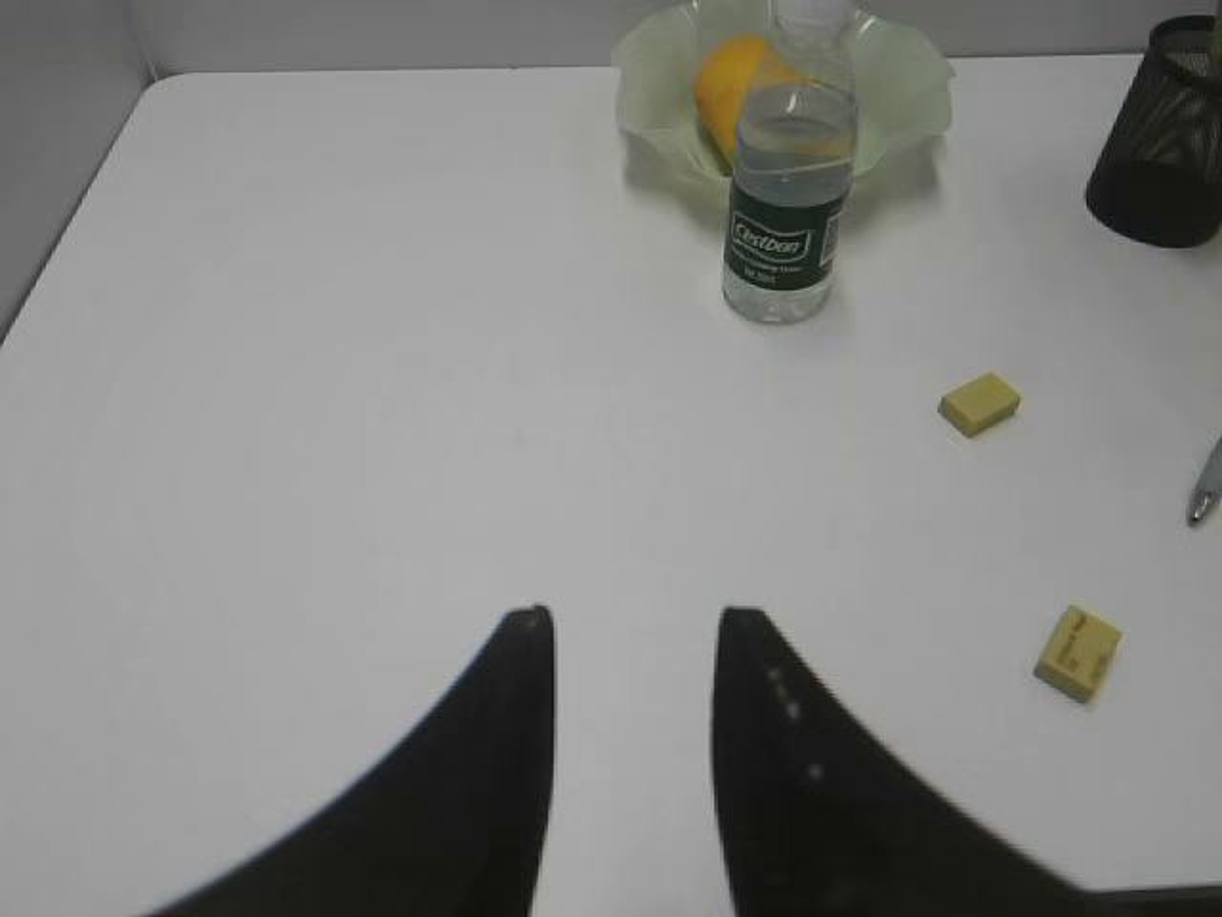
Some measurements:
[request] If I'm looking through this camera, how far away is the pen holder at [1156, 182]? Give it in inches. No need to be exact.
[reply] 21 inches
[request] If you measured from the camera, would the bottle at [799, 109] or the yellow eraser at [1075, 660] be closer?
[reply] The yellow eraser
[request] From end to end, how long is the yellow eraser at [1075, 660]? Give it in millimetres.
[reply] 33 millimetres
